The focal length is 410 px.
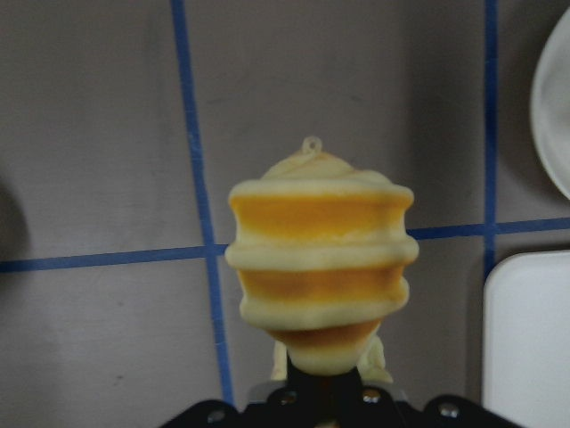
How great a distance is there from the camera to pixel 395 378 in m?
0.375

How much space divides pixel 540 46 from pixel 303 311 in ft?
1.049

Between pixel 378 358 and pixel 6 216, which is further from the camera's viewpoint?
pixel 6 216

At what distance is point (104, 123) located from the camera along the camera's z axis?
324 millimetres

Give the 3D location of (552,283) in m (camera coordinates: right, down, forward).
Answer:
(0.230, 0.060, 0.357)

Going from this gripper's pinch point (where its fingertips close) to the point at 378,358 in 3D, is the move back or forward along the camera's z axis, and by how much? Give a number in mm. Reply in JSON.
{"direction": "forward", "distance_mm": 66}

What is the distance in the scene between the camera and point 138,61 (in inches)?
12.41

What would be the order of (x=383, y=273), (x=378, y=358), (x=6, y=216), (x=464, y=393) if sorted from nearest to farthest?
(x=383, y=273) → (x=378, y=358) → (x=6, y=216) → (x=464, y=393)

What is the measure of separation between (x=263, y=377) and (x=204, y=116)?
23.3 centimetres

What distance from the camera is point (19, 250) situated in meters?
0.342

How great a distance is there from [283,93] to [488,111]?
0.540ft

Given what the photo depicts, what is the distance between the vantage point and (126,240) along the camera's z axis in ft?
1.126

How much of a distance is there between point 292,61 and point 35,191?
0.753 feet

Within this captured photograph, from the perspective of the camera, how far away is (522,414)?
377 mm

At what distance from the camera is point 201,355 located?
367 mm

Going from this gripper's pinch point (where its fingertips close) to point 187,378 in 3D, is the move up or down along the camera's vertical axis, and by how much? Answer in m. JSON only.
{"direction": "down", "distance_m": 0.089}

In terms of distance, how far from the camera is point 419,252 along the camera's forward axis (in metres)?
0.353

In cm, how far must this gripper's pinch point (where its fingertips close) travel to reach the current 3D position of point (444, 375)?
26.7

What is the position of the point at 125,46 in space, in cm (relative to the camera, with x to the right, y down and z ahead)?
(-12.2, -12.6, 31.3)

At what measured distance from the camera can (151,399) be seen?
37.4 centimetres

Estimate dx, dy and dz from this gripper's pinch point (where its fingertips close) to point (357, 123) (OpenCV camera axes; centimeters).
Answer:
(4.5, -13.0, 17.0)

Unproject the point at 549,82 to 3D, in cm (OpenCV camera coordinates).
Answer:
(20.2, -10.1, 31.7)

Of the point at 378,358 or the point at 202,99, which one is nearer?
the point at 378,358

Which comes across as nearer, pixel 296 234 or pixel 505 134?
pixel 296 234

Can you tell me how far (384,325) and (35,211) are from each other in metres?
0.309

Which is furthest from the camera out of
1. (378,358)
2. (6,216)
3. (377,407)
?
(6,216)

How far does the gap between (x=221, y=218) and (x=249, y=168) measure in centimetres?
4.8
